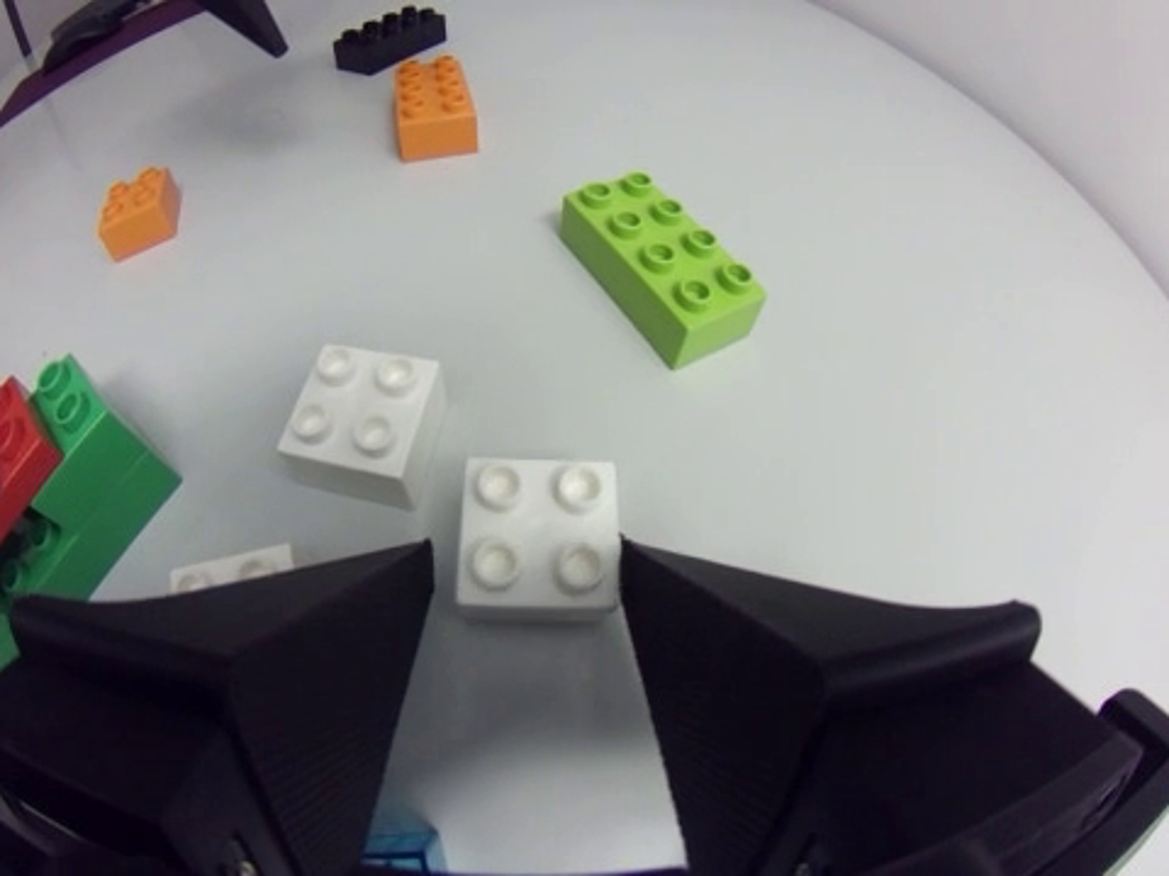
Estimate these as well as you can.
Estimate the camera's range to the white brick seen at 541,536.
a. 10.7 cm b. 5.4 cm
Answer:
a
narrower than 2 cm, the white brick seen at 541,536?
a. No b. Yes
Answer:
a
